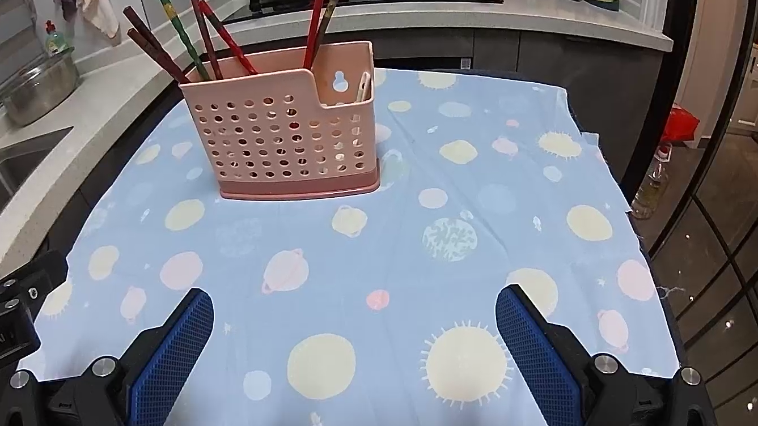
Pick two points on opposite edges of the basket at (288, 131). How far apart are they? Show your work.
Real size ≈ 16.0 cm
Edge pixels: (274, 50), (289, 199)
Size in the image = √((289 − 274)² + (199 − 50)²) = 150 px
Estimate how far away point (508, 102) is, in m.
0.491
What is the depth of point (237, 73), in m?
0.347
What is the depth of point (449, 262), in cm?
30.0
